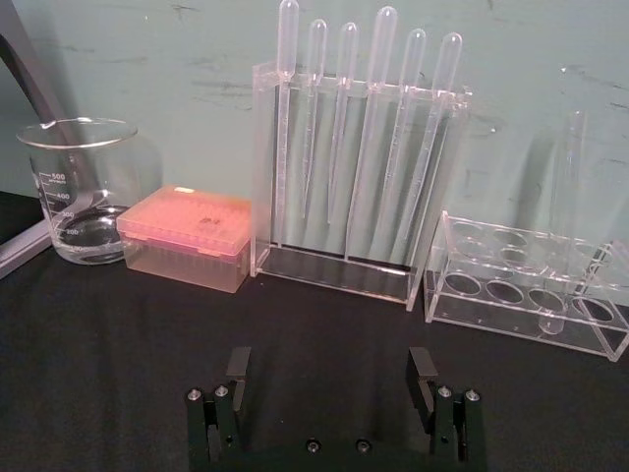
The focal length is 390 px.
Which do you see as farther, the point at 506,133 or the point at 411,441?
the point at 506,133

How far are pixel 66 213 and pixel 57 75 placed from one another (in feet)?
0.523

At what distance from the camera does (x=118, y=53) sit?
363mm

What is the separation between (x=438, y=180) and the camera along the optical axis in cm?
33.8

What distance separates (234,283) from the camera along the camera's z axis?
0.342 meters

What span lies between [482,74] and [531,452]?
273 mm

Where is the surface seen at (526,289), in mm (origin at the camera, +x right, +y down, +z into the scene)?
(189, 47, 339)

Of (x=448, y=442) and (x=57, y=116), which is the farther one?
(x=57, y=116)

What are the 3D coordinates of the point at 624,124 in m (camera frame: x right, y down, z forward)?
(0.248, -0.089, 0.305)

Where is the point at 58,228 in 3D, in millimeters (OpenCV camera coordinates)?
(-227, -7, 343)

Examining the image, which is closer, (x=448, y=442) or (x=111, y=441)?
(x=448, y=442)

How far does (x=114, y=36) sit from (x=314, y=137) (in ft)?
0.682

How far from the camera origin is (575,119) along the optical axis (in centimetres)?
31.0

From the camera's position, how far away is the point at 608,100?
29.9 cm

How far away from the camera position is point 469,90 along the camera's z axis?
1.017 feet

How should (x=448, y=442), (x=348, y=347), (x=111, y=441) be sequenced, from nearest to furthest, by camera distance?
(x=448, y=442)
(x=111, y=441)
(x=348, y=347)

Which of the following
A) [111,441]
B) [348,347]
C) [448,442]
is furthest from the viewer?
[348,347]

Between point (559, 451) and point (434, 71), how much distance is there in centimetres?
28.3

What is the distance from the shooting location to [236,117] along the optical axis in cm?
37.0

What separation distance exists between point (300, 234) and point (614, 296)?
0.301 meters

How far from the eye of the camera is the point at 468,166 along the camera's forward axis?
34.6 cm

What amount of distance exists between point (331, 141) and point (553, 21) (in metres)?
0.190

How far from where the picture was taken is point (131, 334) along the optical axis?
0.961 ft
